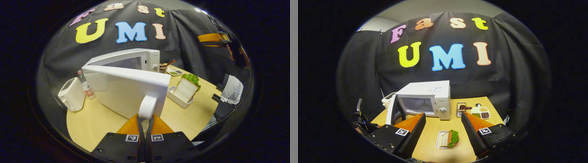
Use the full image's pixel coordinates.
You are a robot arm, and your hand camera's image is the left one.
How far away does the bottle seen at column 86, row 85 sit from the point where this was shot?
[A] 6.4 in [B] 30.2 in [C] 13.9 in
C
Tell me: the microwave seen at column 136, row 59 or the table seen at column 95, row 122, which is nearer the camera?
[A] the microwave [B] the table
B
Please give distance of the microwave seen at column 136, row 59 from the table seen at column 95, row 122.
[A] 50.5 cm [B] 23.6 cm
A
